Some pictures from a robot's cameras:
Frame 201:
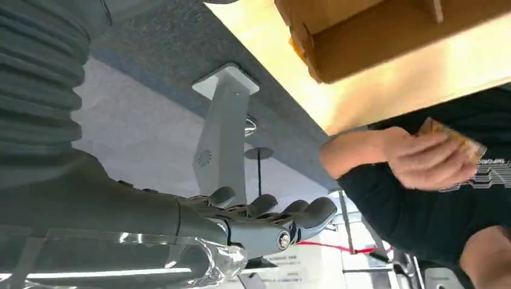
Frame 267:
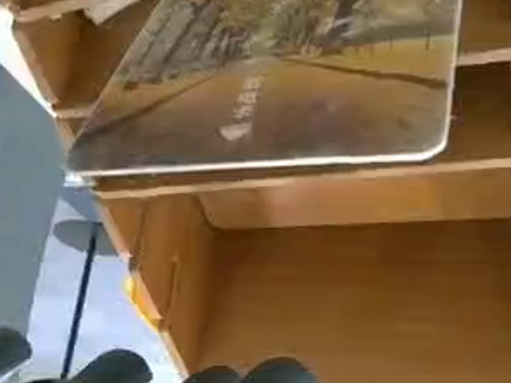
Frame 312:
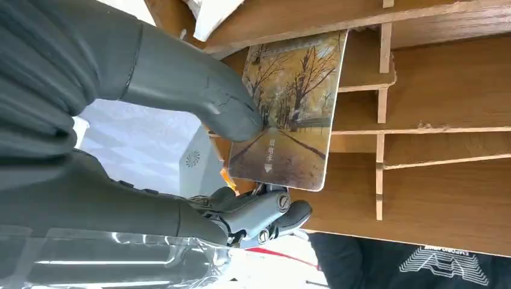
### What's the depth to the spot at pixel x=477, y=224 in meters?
~0.175m.

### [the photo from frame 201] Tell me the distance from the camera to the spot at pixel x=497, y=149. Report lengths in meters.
~0.695m.

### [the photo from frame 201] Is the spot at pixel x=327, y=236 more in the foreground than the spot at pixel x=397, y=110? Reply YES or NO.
NO.

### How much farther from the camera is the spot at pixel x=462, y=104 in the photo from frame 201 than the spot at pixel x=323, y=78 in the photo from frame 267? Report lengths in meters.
0.584m.

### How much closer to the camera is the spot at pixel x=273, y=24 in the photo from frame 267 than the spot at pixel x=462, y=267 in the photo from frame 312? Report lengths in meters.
0.573m.

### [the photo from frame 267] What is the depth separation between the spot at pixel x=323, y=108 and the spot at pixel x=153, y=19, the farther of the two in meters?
~0.034m.

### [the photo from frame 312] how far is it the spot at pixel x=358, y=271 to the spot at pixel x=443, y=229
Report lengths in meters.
~0.683m.

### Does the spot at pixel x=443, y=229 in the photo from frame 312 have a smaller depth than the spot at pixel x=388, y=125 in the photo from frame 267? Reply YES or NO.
NO.

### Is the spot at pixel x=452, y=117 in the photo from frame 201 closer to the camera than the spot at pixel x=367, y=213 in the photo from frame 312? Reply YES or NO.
NO.

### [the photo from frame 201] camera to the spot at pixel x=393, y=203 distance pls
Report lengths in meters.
~0.699m.

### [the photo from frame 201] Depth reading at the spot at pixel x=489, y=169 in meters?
~0.695m.

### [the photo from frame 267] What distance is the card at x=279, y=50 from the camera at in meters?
~0.119m.

